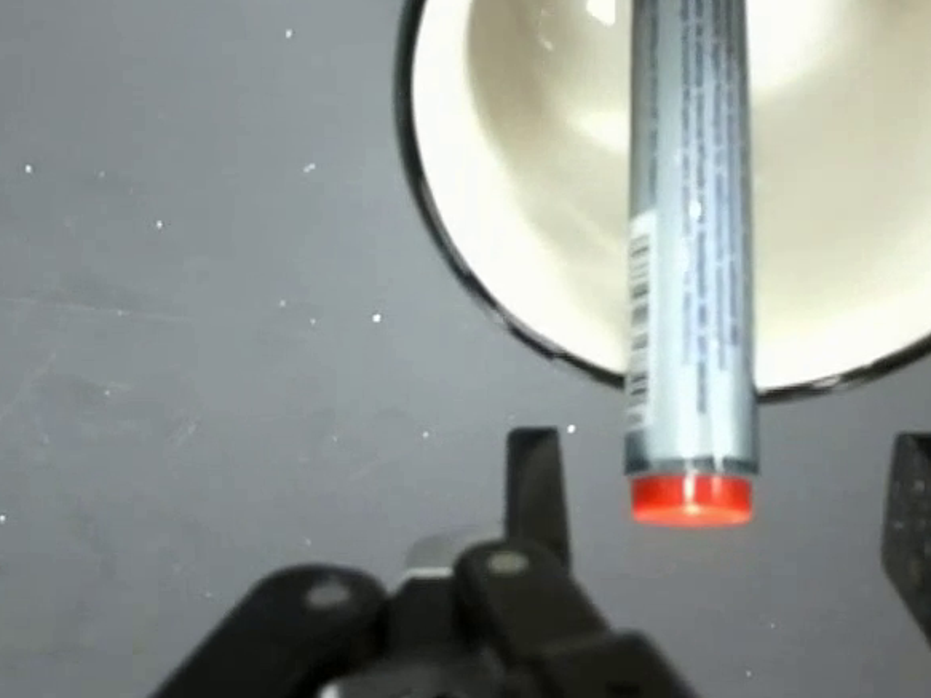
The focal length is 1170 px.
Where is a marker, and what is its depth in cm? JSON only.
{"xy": [689, 451], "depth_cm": 16.5}
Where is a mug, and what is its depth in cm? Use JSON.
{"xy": [874, 142], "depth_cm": 18.7}
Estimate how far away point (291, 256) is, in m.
0.270
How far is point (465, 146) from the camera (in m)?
0.164
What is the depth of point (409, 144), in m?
0.159
